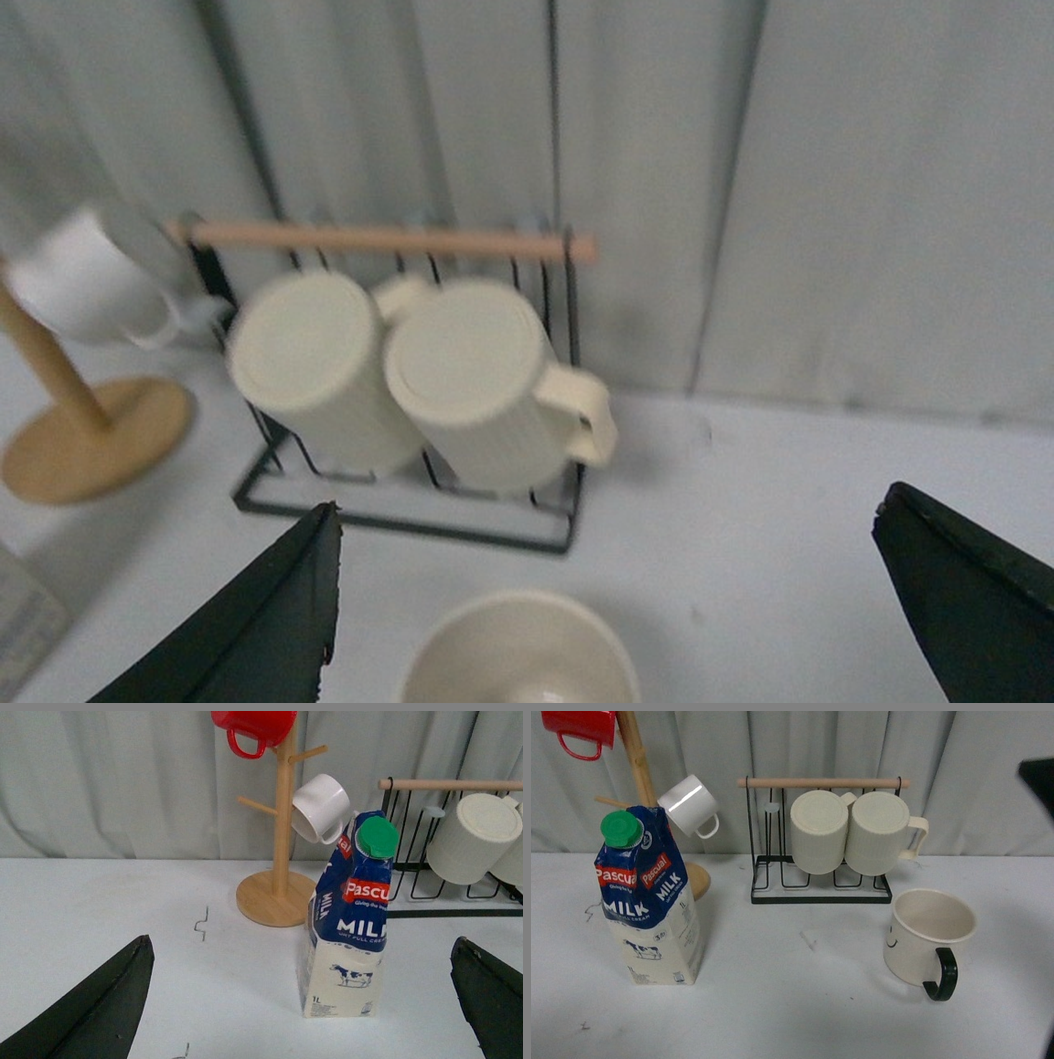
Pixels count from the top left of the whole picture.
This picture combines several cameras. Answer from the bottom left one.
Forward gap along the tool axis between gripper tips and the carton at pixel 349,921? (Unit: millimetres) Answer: About 152 millimetres
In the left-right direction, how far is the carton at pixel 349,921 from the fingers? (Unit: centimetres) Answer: 6.1 centimetres to the right
